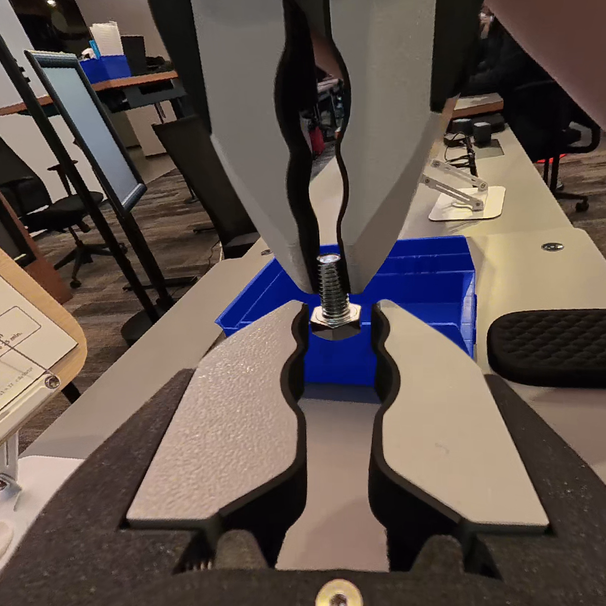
<question>Find the distance between the bolt at (331, 279) and the camera. Give it in cm. Number only.</question>
<answer>12.2</answer>
<question>Pick the nearer of the blue bin at (423, 281) and the nut at (334, 320).</question>
<answer>nut</answer>
<question>Could you estimate how far point (157, 484) is from the camera? Give it in cm. Number only.</question>
<answer>6.9</answer>
<question>From the camera, how far is point (396, 95)? Give it in cm. Number only.</question>
<answer>10.3</answer>
